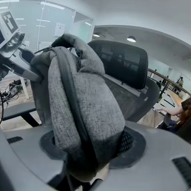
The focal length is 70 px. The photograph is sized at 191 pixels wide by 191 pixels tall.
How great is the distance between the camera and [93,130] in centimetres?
7.3

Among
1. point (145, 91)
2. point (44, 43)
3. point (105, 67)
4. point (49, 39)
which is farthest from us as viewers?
point (49, 39)

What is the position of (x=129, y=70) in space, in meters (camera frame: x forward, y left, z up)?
(0.249, -0.138, 0.097)

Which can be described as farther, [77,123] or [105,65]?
[105,65]

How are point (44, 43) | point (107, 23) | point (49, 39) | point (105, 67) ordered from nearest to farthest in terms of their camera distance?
point (105, 67), point (44, 43), point (49, 39), point (107, 23)

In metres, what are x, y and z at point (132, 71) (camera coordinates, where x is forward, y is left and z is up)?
(0.241, -0.148, 0.091)

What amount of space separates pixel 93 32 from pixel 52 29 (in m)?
1.867

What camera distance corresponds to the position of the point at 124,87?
0.310 m

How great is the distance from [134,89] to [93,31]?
354.3 centimetres

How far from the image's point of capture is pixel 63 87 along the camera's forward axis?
0.239ft

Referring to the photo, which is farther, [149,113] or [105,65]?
[149,113]

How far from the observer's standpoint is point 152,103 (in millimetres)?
254

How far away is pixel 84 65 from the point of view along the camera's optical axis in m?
0.077

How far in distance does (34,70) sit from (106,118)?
0.194 m

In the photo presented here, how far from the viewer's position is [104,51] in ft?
0.944

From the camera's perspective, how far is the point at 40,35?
3.998ft

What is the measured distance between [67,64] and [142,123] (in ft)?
5.669

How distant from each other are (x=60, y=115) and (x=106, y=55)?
1.053 ft

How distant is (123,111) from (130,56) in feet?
0.822

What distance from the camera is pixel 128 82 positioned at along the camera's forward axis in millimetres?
277

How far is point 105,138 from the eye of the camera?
0.076m

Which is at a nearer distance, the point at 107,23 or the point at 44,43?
the point at 44,43

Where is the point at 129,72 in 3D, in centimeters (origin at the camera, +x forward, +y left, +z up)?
(25.4, -13.8, 8.9)
